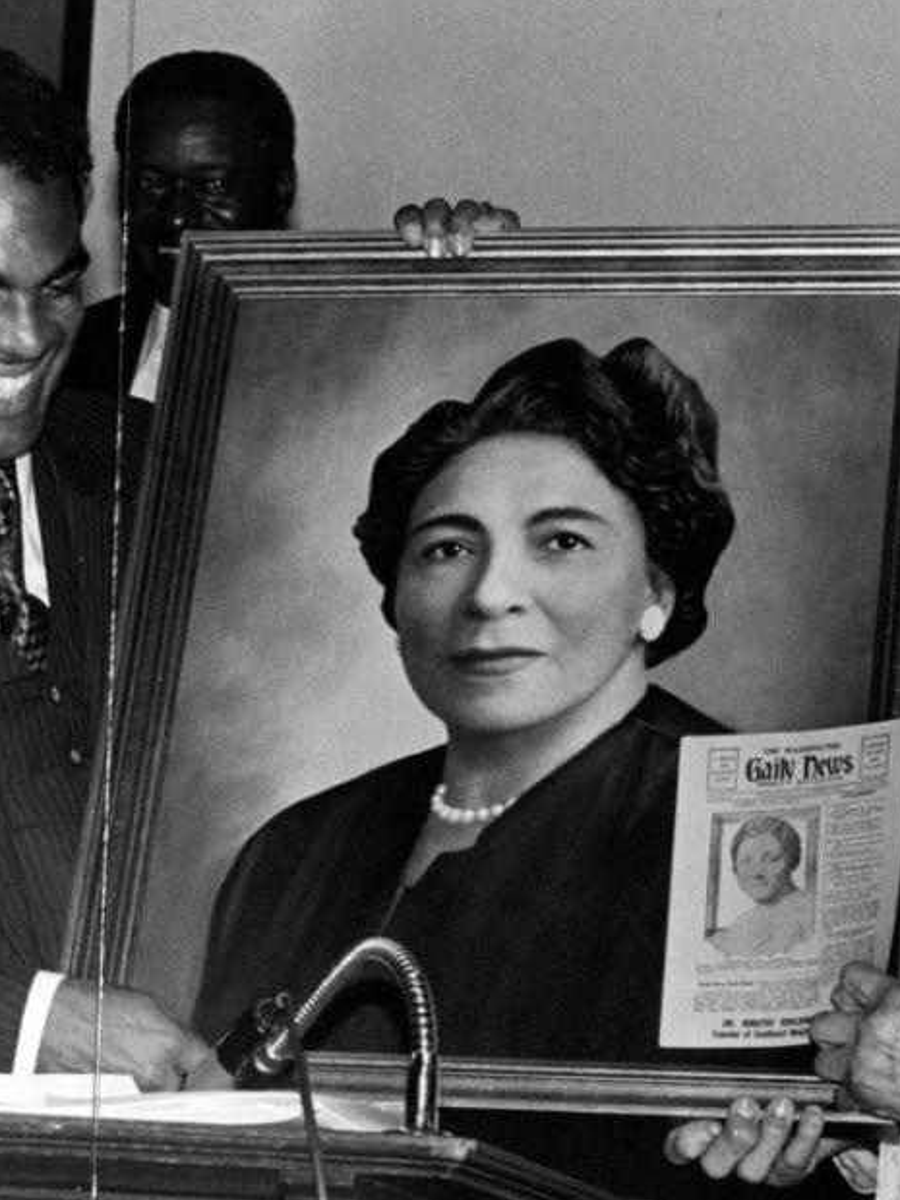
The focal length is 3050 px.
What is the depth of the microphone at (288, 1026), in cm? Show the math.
Edges: (219, 1042), (440, 1042)
Actual size across the view ≈ 19.8 cm
Apparent size = 440 - 219 = 221 px
Distance from the camera = focal length · actual size / apparent size = 3050 · 19.8 / 221 = 273.3 cm
